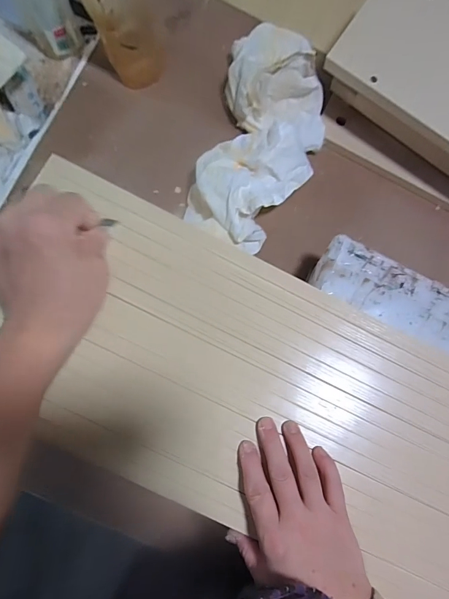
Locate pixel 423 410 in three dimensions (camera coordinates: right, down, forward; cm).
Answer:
(19.0, 10.7, 29.1)

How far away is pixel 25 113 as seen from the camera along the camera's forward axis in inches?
23.84

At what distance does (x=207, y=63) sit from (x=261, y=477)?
0.585 m

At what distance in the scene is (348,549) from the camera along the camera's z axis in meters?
0.239

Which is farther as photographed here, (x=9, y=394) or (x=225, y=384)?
(x=225, y=384)

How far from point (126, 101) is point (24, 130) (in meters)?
0.142

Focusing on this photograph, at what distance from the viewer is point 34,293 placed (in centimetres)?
27.9

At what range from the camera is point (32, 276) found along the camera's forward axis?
278 millimetres

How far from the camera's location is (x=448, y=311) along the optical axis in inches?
15.09

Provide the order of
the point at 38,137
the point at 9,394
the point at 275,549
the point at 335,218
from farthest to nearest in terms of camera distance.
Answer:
the point at 38,137 → the point at 335,218 → the point at 9,394 → the point at 275,549

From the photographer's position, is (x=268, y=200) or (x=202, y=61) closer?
(x=268, y=200)

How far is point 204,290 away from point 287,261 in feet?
0.716

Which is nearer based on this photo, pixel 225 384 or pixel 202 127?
pixel 225 384

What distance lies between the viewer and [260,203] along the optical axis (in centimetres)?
49.4

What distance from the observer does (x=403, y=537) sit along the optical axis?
26.0cm

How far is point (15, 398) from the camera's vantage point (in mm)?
268

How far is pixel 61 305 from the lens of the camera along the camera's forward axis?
290 millimetres

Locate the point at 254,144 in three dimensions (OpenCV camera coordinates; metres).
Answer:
(0.049, -0.181, 0.501)

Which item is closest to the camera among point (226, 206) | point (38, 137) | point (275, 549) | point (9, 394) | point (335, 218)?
point (275, 549)

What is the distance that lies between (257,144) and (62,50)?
1.129 feet

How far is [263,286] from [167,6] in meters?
0.513

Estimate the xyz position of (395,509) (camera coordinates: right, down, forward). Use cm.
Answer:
(16.3, 20.0, 27.3)

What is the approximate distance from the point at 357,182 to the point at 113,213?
0.367m
